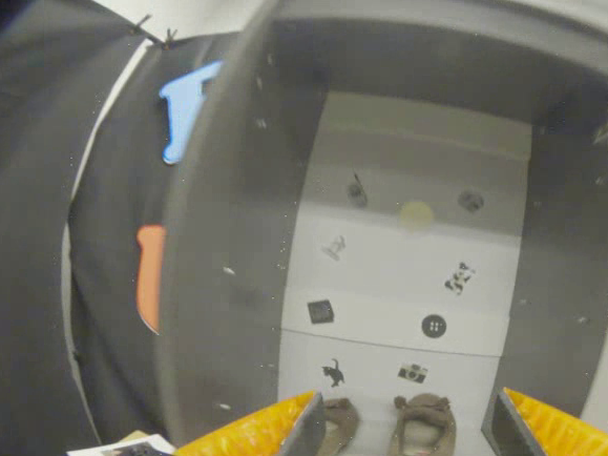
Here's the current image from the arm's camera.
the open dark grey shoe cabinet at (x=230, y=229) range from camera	320 millimetres
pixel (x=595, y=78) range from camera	239 millimetres
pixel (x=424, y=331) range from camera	447 millimetres
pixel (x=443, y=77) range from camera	382 millimetres
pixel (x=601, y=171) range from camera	235 millimetres
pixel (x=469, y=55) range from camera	305 millimetres
